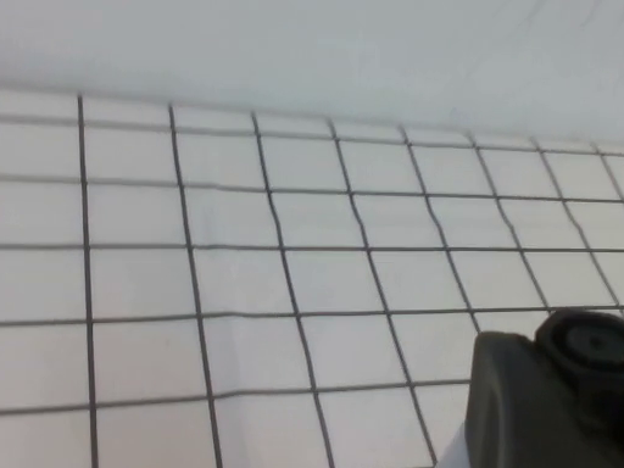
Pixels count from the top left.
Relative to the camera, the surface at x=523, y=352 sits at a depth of 10.6 centimetres.
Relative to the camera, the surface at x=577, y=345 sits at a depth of 11.0 centimetres.
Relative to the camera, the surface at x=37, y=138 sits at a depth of 37.2 centimetres.
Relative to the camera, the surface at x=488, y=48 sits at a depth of 43.9 centimetres.
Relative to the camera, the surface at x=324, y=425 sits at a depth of 31.9 centimetres.
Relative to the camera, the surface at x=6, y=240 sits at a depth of 33.0 centimetres.
